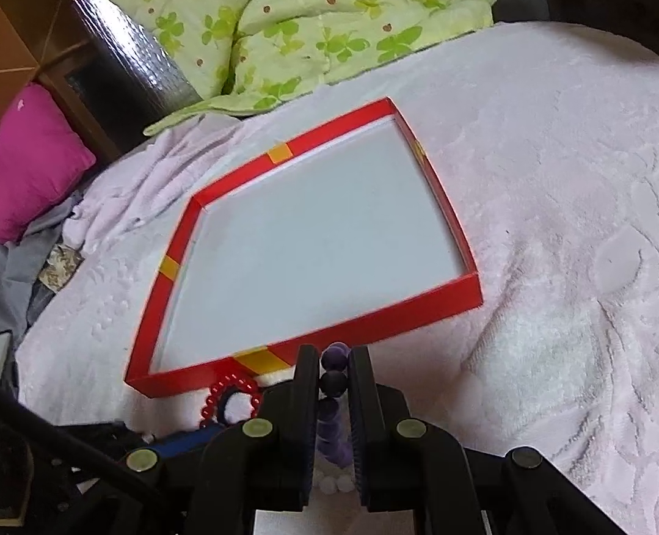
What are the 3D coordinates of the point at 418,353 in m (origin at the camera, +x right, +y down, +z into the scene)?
(0.049, 0.048, 0.200)

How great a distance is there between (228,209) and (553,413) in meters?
0.38

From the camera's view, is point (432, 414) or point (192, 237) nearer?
point (432, 414)

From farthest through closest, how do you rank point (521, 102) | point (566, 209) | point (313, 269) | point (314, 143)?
point (314, 143)
point (521, 102)
point (313, 269)
point (566, 209)

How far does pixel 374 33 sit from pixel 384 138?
436mm

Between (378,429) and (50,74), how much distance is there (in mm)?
1166

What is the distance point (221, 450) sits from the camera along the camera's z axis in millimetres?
69

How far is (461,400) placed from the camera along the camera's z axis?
0.17 meters

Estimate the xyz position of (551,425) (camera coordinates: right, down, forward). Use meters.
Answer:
(0.101, 0.073, 0.138)

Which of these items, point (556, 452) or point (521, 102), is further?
point (521, 102)

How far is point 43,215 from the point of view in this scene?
756 millimetres

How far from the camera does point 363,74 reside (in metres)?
0.57

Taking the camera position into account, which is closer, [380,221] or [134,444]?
[134,444]

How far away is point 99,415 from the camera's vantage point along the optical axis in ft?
0.97

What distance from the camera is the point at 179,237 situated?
0.40 meters

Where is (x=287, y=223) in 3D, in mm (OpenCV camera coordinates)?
(-38, -39, 336)

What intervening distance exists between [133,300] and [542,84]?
1.739 feet

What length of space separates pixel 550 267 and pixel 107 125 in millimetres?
1151

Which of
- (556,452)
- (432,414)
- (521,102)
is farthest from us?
(521,102)

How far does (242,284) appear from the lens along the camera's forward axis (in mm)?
309

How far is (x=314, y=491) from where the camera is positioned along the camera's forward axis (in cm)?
17.1

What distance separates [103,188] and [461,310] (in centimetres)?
78.0

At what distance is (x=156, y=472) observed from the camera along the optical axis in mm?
62
